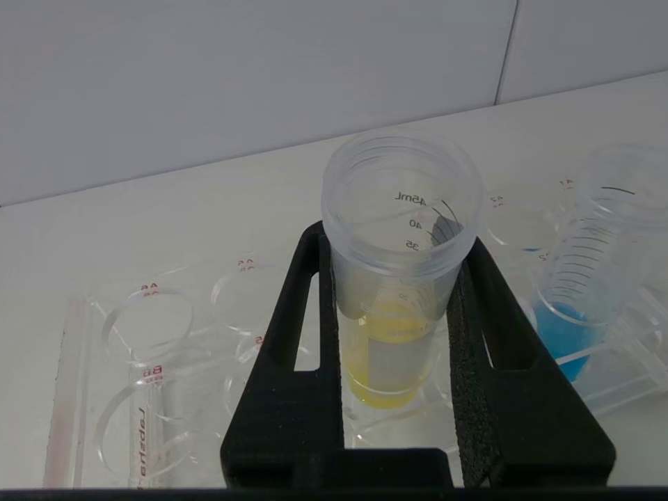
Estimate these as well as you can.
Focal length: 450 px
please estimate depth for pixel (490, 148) ~331 millimeters
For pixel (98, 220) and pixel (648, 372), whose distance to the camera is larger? pixel (98, 220)
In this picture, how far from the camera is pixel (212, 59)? ~289 millimeters
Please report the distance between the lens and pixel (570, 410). ~69 millimeters
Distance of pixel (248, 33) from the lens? ~283 millimeters
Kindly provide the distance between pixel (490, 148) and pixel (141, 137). ~250 millimeters
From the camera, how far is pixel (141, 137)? ~312 millimeters
